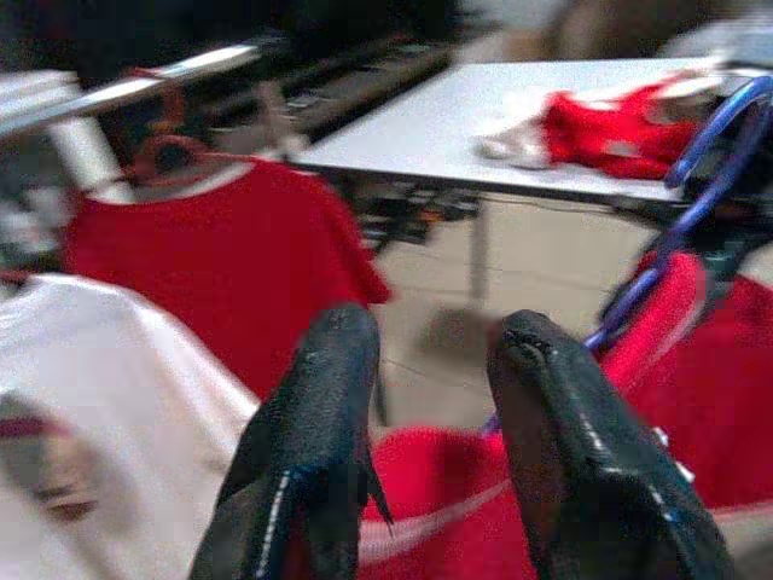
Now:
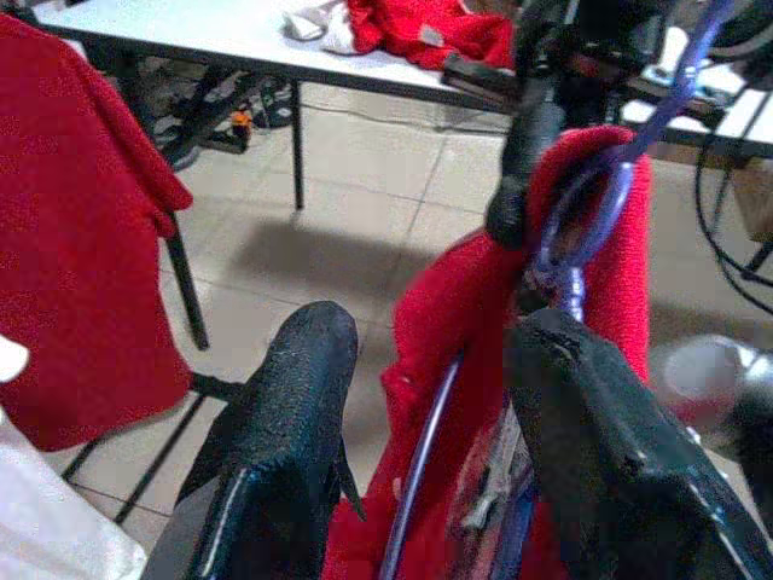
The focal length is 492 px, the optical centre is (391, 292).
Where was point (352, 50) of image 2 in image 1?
[543, 165]
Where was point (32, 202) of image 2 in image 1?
[275, 293]
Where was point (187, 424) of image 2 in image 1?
hidden
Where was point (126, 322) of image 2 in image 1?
hidden
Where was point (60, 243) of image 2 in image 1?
[290, 325]
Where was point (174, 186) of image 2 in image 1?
[378, 284]
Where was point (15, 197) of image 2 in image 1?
[265, 289]
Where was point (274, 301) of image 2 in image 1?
[449, 385]
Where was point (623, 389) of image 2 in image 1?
on the gripper
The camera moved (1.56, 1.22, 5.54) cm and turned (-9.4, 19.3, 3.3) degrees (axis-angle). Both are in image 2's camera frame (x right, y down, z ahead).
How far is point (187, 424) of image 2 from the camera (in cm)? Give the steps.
In image 1: hidden, so can't triangulate
Estimated depth: about 99.4 cm
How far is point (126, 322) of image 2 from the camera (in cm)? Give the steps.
In image 1: hidden, so can't triangulate
Estimated depth: about 73.8 cm
